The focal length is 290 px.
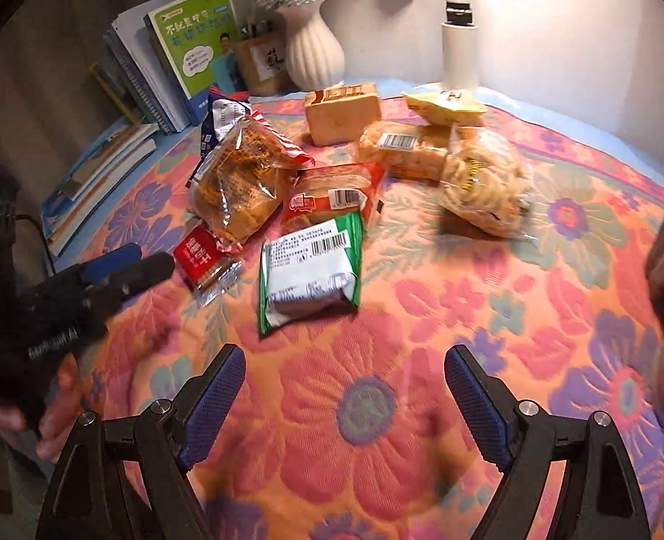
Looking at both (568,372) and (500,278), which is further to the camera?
(500,278)

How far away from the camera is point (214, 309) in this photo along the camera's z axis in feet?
0.635

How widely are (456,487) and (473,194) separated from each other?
0.161m

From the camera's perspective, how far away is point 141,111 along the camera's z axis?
446 millimetres

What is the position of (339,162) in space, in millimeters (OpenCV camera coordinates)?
(7, -102, 263)

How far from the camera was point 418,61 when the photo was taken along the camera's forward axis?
1.156ft

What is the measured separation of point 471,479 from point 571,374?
0.081m

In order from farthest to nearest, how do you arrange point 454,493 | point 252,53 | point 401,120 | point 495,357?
1. point 252,53
2. point 401,120
3. point 495,357
4. point 454,493

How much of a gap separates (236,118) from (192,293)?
0.527ft

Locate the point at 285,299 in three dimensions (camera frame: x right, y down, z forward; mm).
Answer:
(-27, 17, 166)

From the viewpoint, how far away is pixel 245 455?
131mm

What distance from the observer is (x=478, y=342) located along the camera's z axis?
0.142 meters

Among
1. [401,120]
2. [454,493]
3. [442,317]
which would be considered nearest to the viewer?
[454,493]

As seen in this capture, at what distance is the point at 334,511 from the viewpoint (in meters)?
0.106

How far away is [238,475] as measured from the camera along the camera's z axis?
0.409ft

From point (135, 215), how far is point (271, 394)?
289 mm

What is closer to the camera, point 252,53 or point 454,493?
point 454,493

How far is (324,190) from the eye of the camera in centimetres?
19.2

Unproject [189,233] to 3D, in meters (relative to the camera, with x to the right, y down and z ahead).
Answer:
(-0.136, -0.035, 0.250)

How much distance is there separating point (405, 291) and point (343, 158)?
0.156 m

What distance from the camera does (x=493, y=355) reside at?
0.136 meters

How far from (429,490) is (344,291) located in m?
0.117

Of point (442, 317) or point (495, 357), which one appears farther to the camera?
point (442, 317)
